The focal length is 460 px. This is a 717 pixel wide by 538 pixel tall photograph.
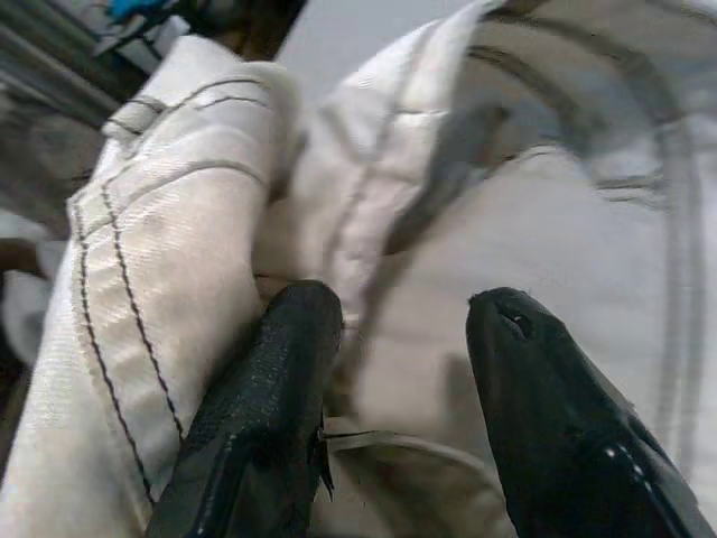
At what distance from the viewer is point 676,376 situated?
127 mm

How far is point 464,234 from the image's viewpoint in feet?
0.53

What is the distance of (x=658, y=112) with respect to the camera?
144mm

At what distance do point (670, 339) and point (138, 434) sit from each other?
0.453ft

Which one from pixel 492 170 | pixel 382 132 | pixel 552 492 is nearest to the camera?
pixel 552 492

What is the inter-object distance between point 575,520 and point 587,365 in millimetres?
22

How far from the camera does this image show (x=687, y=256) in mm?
136

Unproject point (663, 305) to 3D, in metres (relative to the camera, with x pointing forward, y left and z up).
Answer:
(0.134, -0.091, -0.008)

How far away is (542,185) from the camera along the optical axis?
0.16 meters

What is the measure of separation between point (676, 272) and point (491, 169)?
6.7cm

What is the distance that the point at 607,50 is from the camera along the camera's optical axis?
0.14 metres

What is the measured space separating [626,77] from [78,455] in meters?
0.17

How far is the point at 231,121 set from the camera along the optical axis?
105mm

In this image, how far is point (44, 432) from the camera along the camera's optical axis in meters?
0.07

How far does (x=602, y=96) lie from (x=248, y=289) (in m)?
0.14

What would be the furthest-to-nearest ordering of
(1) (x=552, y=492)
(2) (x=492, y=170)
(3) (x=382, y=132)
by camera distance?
(2) (x=492, y=170) > (3) (x=382, y=132) > (1) (x=552, y=492)

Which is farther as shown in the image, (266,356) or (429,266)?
(429,266)

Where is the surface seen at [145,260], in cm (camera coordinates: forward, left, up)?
(7.8, 3.6, 0.3)

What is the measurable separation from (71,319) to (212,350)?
24 mm

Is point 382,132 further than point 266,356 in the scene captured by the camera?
Yes

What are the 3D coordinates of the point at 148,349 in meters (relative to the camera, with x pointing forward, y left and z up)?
(0.071, 0.032, -0.011)

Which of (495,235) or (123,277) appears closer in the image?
(123,277)

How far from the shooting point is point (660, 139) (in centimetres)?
14.5
